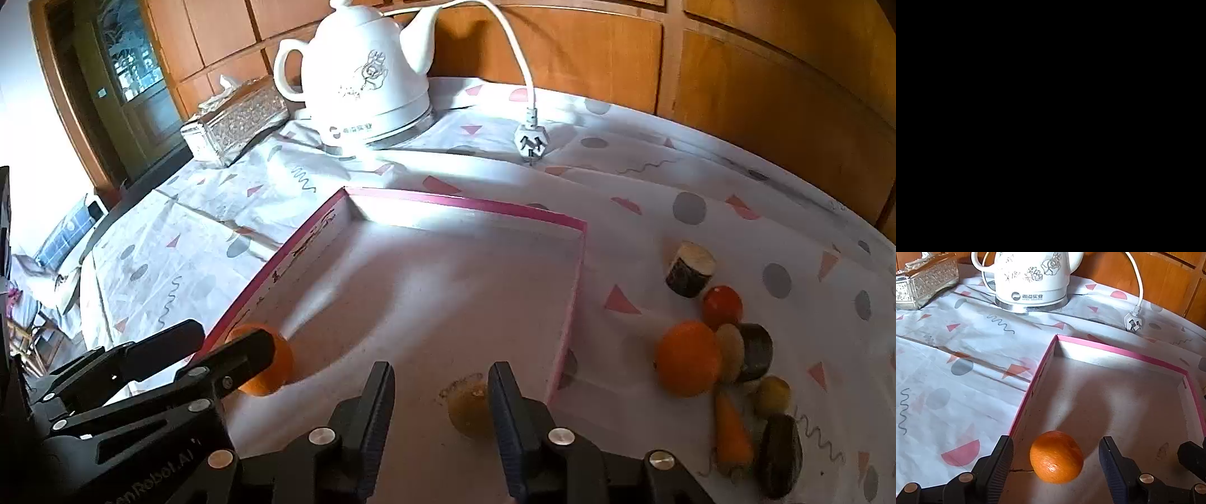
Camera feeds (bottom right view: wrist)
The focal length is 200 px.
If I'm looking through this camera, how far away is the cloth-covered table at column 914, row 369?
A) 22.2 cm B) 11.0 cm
A

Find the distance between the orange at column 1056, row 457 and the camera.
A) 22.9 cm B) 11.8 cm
B

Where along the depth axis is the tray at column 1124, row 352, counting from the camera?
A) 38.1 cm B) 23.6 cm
B

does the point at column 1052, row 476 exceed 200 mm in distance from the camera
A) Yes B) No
B

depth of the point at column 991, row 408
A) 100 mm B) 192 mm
B

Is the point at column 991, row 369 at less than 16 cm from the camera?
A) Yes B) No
B

